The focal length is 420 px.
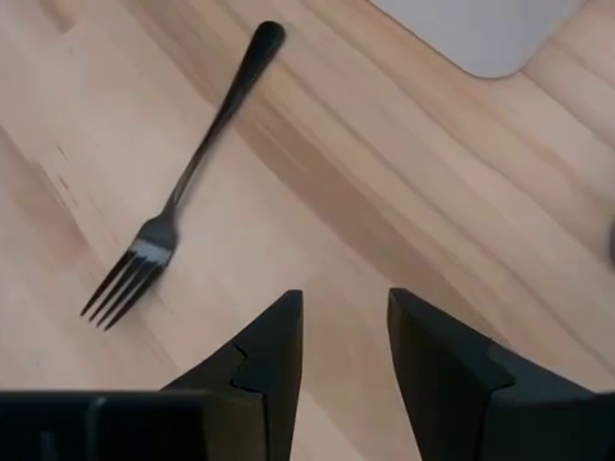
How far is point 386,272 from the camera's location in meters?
0.22

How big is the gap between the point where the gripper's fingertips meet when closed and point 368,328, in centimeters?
11.2

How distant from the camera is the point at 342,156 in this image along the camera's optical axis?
0.782 ft

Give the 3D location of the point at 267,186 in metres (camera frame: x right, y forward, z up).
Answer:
(-0.023, 0.240, 0.025)

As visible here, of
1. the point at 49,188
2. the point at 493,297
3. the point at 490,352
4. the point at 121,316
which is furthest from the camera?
the point at 49,188

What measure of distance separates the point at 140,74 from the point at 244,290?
0.16 metres

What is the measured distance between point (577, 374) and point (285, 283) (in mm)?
150

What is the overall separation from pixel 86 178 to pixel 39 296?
0.07 meters

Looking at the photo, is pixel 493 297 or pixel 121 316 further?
pixel 121 316

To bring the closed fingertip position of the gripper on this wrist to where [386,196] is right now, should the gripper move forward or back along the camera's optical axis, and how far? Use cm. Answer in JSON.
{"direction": "forward", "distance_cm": 12.1}

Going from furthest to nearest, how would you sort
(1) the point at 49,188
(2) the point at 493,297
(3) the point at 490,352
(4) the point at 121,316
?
(1) the point at 49,188 → (4) the point at 121,316 → (2) the point at 493,297 → (3) the point at 490,352

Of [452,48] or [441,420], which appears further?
[452,48]

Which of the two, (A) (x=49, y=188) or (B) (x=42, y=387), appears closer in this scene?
(B) (x=42, y=387)

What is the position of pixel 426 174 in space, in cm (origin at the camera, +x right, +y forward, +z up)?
(6.6, 23.0, 3.1)

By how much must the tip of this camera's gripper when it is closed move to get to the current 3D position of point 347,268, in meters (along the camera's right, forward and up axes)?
(0.010, 0.114, -0.001)

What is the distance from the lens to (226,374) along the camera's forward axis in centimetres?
6.2

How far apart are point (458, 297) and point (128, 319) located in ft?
0.59

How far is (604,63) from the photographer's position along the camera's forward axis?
0.23m

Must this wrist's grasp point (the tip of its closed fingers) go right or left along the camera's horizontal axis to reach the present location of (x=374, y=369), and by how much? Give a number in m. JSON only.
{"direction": "right", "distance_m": 0.023}

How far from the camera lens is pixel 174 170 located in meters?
0.25

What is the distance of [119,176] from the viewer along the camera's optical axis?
0.833ft

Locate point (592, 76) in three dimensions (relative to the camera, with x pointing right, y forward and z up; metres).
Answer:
(0.160, 0.231, 0.087)

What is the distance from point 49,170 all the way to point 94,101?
0.05m

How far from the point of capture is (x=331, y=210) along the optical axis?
232 millimetres

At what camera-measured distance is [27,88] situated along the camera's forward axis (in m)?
0.28

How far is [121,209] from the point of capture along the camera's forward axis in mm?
248

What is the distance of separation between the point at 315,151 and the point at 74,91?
167 millimetres
